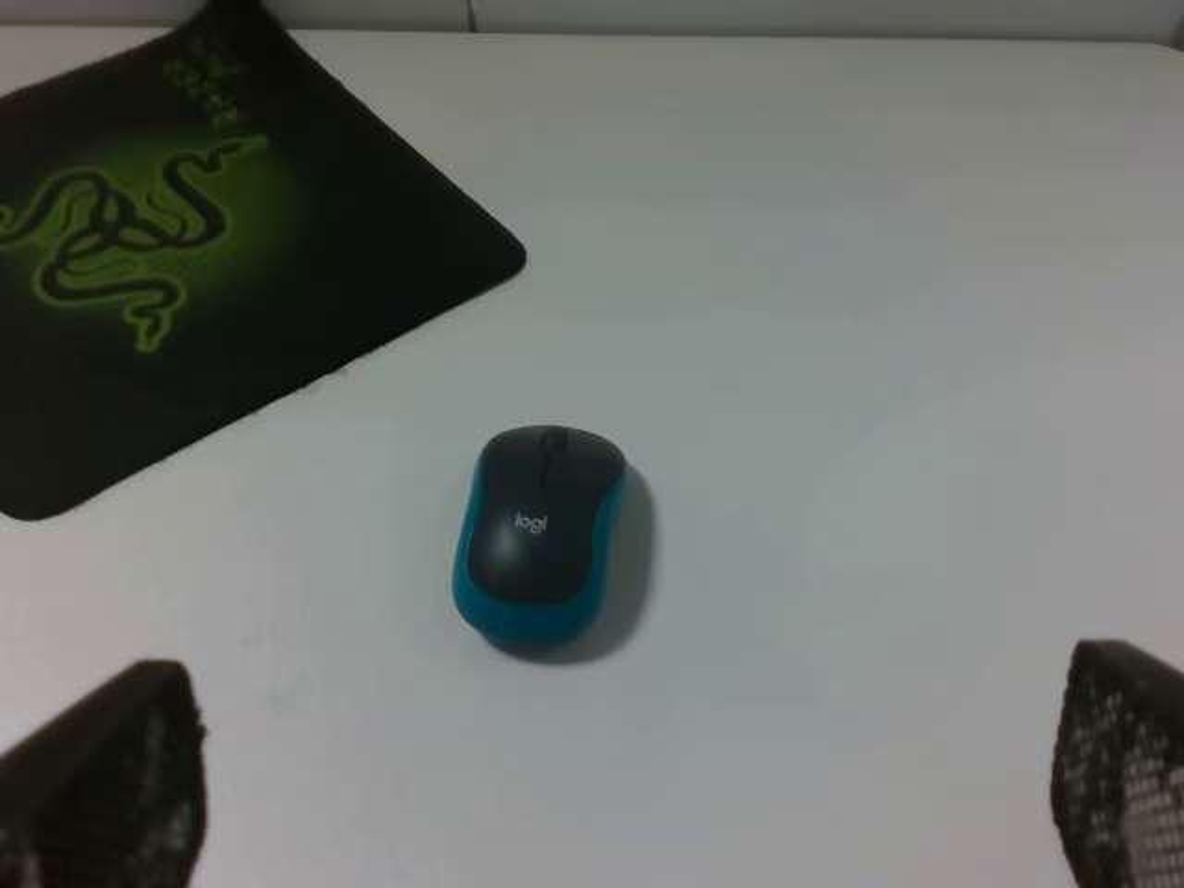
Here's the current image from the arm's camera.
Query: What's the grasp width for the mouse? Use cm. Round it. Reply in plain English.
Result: Somewhere near 5 cm.
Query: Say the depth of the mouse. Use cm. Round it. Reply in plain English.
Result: Estimated at 40 cm.
